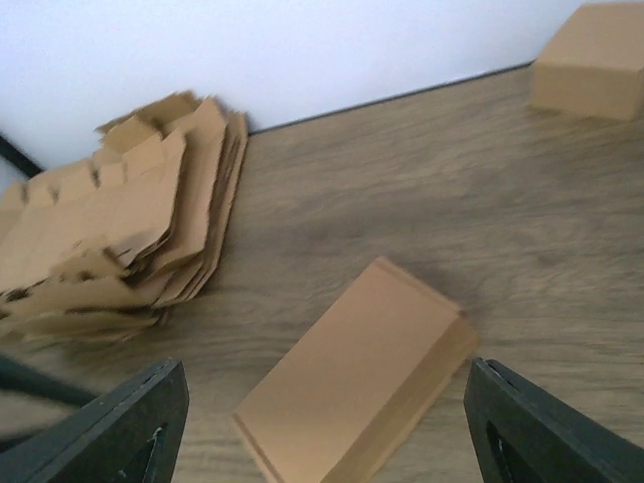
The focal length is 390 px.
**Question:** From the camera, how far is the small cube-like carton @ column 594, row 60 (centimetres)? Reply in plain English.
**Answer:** The depth of the small cube-like carton @ column 594, row 60 is 38.4 centimetres.

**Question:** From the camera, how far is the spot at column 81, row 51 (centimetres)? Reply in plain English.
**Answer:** The depth of the spot at column 81, row 51 is 59.8 centimetres.

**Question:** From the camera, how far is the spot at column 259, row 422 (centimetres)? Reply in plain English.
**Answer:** The depth of the spot at column 259, row 422 is 30.2 centimetres.

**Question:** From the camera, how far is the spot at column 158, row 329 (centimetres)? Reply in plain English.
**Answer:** The depth of the spot at column 158, row 329 is 46.8 centimetres.

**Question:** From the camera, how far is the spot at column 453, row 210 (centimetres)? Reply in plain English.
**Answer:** The depth of the spot at column 453, row 210 is 41.6 centimetres.

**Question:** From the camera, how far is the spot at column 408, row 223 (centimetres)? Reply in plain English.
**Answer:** The depth of the spot at column 408, row 223 is 42.8 centimetres.

